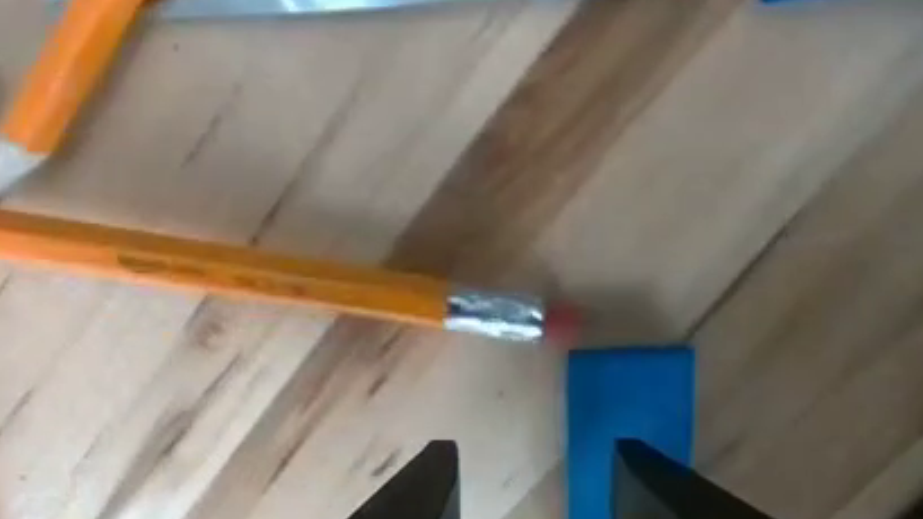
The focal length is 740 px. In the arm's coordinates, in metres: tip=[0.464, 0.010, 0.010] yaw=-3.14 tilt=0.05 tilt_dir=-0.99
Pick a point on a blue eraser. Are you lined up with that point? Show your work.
Blue eraser: pixel (608, 409)
Spot straight below the gripper: (537, 437)
Gap right in the image: about 0.011 m
Gap up in the image: about 0.007 m
Image right, in the arm's axes = (cos(yaw), sin(yaw)) = (cos(-3.14), sin(-3.14)) = (-1.000, -0.002)
Image up, in the arm's axes = (-sin(yaw), cos(yaw)) = (0.002, -1.000)
Move = gap right * image right + gap up * image up = 0.011 * (-1.000, -0.002) + 0.007 * (0.002, -1.000) = (-0.011, -0.007) m
Goal = tip + move = (0.464, 0.010) + (-0.011, -0.007) = (0.453, 0.003) m
Distance to move = sqrt((-0.011)^2 + (-0.007)^2) = 0.013 m
Lined up (within 0.02 m)? 0.013 < 0.02, so yes
